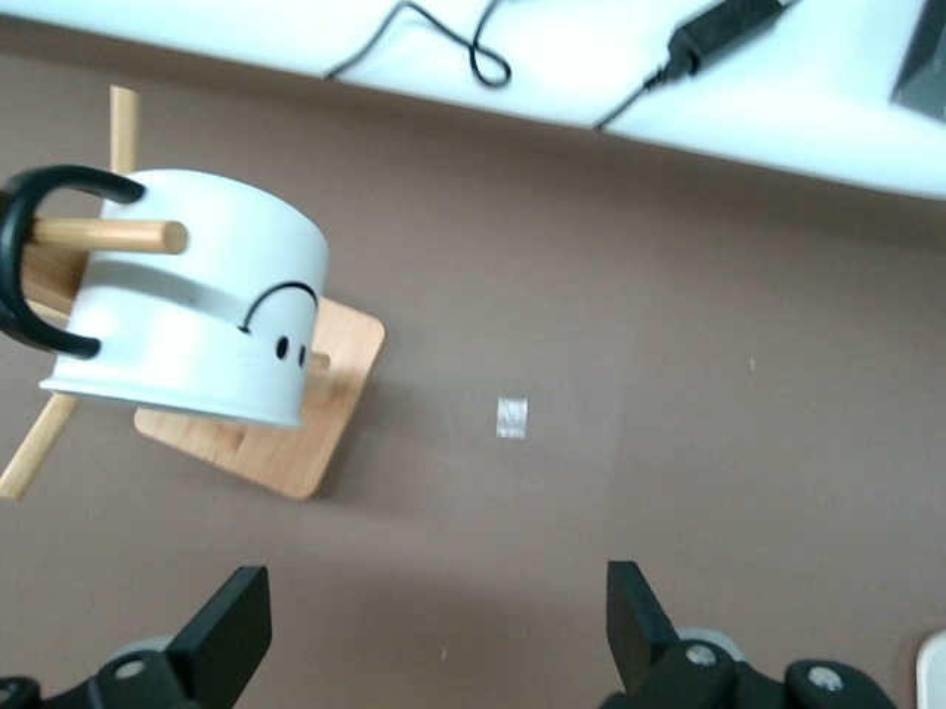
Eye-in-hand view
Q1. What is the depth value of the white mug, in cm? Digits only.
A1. 20.3

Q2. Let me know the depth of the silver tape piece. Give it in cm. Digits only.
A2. 48.5

